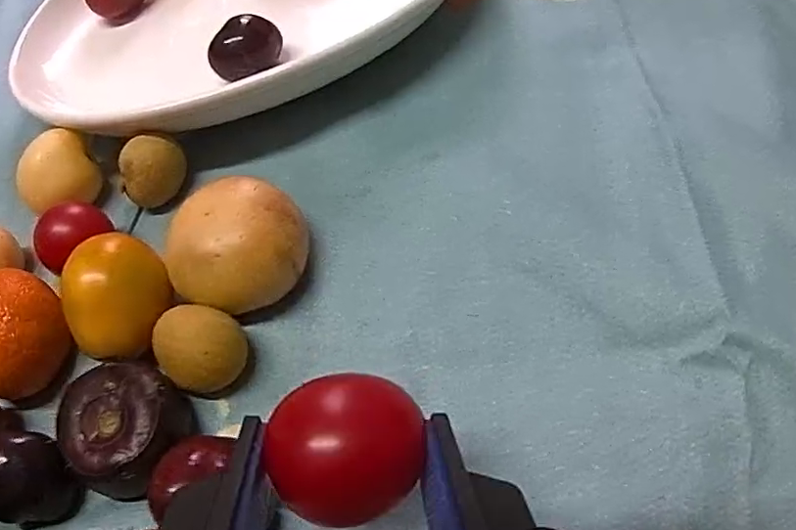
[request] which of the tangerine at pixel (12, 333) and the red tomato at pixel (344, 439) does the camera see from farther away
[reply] the tangerine
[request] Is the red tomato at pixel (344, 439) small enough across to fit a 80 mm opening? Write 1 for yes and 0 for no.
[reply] 1
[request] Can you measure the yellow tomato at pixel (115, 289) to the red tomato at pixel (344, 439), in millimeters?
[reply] 99 mm
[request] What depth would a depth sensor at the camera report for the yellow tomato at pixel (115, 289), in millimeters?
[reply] 171 mm
